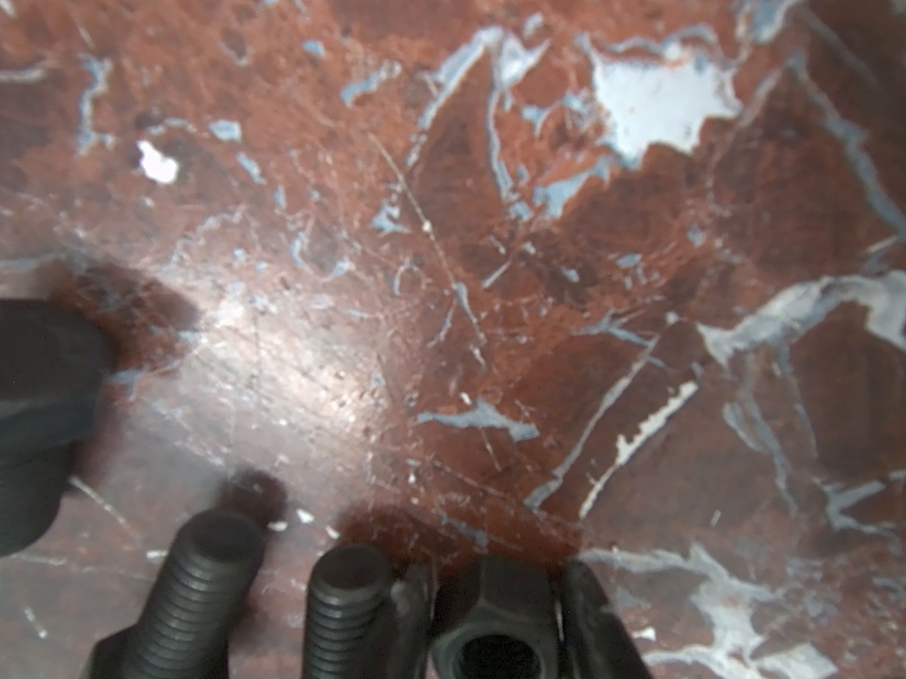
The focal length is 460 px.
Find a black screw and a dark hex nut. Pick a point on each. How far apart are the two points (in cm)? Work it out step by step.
Black screw: pixel (176, 643), depth ≈ 8.1 cm
Dark hex nut: pixel (495, 649), depth ≈ 9.2 cm
Difference in the image plane ≈ 5.7 cm
Depth difference = 9.2 - 8.1 = 1.1 cm
Distance = √(difference in the image plane² + depth difference²) = √(5.7² + 1.1²) = 5.8 cm
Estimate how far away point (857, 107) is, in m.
0.069
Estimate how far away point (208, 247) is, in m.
0.077
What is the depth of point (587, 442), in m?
0.087
